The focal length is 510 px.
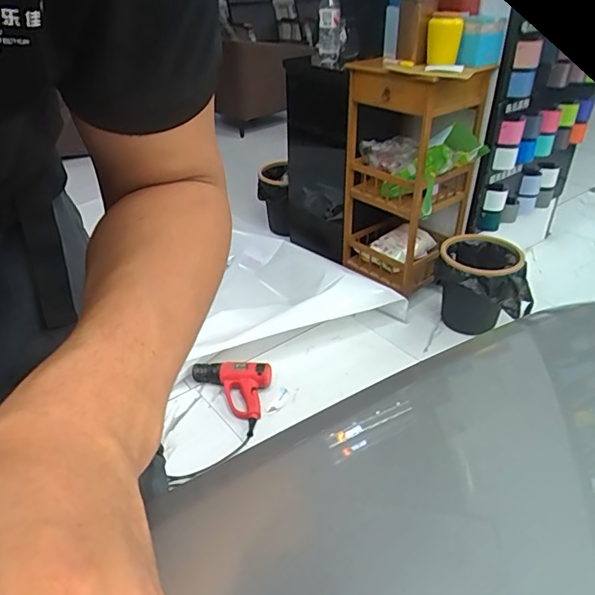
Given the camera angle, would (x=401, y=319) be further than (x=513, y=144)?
Yes

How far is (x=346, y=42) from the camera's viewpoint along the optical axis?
1709 mm

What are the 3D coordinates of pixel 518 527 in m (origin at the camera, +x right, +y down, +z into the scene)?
(0.545, 0.566, 1.251)

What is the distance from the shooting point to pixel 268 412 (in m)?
1.477

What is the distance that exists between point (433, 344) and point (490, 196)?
1.744 feet

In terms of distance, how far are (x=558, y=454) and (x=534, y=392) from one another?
0.448ft

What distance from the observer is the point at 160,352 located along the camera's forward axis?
0.226 meters

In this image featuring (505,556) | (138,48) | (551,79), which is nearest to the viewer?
(138,48)

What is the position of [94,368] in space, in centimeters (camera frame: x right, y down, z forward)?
(-7.6, 2.7, 19.1)

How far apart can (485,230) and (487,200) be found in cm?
10.3

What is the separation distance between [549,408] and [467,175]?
0.862 m

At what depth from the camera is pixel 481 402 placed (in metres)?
1.294

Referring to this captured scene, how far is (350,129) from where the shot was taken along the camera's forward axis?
5.364 ft

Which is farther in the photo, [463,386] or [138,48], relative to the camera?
[463,386]

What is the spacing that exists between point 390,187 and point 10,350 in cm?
134.8

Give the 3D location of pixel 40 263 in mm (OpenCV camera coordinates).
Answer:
(-239, -32, 471)

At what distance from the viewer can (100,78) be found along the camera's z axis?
26.7 centimetres

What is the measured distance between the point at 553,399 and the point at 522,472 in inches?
11.43

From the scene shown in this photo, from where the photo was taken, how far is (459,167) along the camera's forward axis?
1591mm

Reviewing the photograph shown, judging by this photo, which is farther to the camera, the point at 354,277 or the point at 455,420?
the point at 354,277

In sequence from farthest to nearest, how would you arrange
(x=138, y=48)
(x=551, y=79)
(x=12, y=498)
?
(x=551, y=79)
(x=138, y=48)
(x=12, y=498)

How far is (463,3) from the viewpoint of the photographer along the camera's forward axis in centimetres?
137.5

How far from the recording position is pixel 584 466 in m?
0.991
